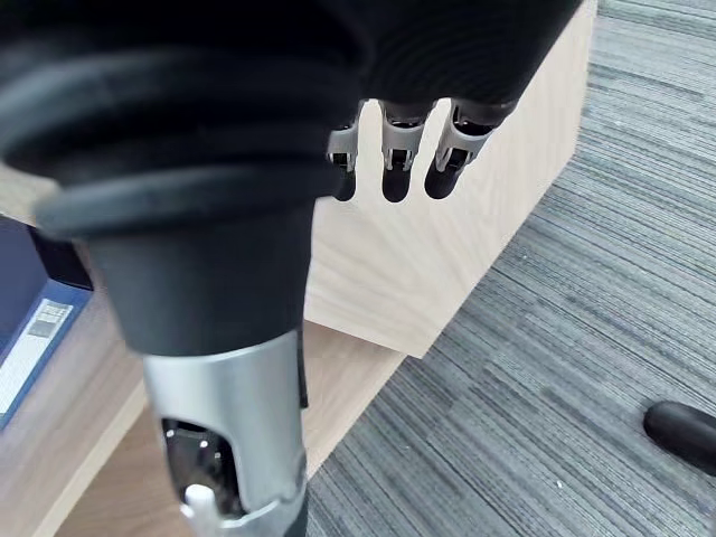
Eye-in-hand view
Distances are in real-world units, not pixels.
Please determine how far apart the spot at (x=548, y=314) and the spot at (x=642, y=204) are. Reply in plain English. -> The 3D distance between the spot at (x=548, y=314) and the spot at (x=642, y=204) comes to 226 millimeters.
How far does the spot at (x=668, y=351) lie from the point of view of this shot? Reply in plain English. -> In camera coordinates, the spot at (x=668, y=351) has a depth of 460 millimeters.
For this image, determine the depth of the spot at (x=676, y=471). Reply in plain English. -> The depth of the spot at (x=676, y=471) is 422 millimeters.
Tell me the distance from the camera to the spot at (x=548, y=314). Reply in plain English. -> The estimated depth of the spot at (x=548, y=314) from the camera is 540 millimeters.
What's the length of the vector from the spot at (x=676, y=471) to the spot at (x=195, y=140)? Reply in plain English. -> Measured in 3D, the distance from the spot at (x=676, y=471) to the spot at (x=195, y=140) is 639 millimeters.
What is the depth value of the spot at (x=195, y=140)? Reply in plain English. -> Along the camera's viewing axis, the spot at (x=195, y=140) is 43 millimeters out.
